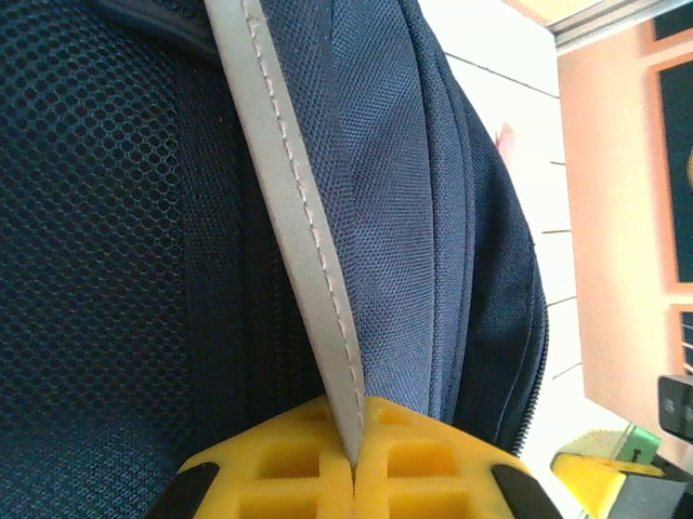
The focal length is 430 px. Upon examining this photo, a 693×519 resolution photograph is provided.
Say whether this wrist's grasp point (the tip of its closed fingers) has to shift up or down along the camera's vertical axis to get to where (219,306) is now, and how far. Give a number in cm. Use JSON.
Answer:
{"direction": "up", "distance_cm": 2.5}

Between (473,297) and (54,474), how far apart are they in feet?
0.397

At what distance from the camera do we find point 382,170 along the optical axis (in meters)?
0.108

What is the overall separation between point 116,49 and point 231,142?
0.028m

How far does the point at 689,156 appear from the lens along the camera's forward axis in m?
0.594

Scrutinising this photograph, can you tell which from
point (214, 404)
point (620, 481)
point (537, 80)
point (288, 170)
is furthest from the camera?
point (537, 80)

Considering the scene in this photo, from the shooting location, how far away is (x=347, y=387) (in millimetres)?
70

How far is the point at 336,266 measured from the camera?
7.3 cm

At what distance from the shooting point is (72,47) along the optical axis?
8.0 centimetres

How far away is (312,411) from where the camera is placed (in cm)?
8.1

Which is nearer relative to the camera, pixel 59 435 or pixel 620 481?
pixel 59 435

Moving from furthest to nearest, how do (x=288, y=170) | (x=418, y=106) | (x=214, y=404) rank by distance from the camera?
(x=418, y=106)
(x=214, y=404)
(x=288, y=170)

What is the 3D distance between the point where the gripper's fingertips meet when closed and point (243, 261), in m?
0.042

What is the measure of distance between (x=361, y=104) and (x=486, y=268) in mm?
71

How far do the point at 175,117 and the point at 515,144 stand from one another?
0.538m

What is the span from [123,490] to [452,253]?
10.0cm

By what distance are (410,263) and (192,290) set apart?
0.176 ft

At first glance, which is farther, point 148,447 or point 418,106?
point 418,106

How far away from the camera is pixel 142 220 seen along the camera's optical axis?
88 millimetres

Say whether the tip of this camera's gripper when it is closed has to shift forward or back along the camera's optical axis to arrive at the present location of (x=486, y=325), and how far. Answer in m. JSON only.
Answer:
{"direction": "forward", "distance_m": 0.049}

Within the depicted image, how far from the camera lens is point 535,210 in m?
0.572

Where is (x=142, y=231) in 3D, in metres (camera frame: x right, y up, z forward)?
(-0.042, 0.006, 0.088)

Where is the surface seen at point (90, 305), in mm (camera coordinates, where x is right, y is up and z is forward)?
(-51, -9, 86)

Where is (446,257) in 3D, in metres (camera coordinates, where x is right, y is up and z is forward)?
(0.029, 0.001, 0.123)

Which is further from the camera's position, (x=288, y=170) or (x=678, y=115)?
(x=678, y=115)

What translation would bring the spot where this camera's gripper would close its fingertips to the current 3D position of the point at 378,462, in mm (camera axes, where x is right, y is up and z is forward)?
(4, 4, -29)

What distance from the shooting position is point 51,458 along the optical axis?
85 millimetres
